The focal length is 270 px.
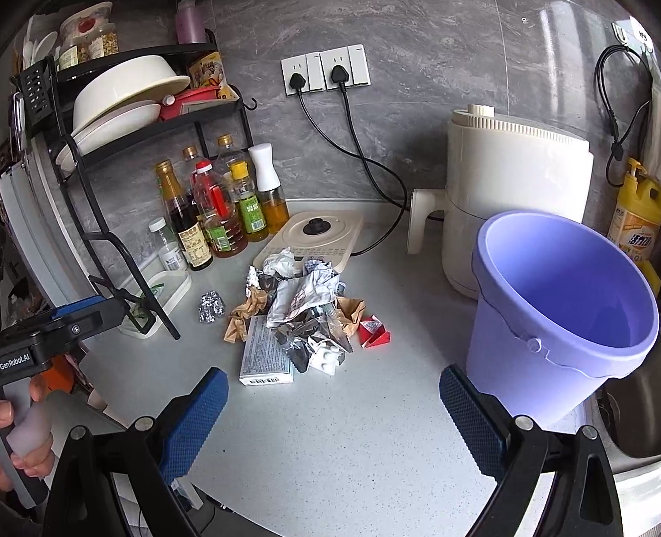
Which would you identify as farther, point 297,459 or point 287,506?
point 297,459

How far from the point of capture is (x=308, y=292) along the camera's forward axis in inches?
12.62

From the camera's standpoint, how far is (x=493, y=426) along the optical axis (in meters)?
0.060

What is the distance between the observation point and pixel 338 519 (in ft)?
0.539

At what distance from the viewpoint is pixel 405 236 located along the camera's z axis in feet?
1.730

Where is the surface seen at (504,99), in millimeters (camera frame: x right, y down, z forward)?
(307, -313, 342)

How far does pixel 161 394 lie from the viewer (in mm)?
298

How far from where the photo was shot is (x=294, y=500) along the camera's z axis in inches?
7.22

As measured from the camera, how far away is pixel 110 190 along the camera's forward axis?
1.332ft

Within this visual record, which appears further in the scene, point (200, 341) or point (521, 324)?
point (200, 341)

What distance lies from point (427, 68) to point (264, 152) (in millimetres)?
360

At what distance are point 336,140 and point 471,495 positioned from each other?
607mm

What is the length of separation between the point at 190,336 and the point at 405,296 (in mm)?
344

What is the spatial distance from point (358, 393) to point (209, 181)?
1.548 ft

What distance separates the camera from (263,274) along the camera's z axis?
41.4 centimetres

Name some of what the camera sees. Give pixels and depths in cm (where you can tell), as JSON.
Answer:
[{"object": "sink", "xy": [642, 416]}, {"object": "red scrap", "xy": [375, 331], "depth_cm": 34.1}, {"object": "bucket", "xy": [562, 309], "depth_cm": 23.4}, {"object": "yellow detergent bottle", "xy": [636, 217]}]

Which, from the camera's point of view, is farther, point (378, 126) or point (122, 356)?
point (378, 126)

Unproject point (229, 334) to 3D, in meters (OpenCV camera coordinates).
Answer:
(-0.134, 0.086, 0.335)
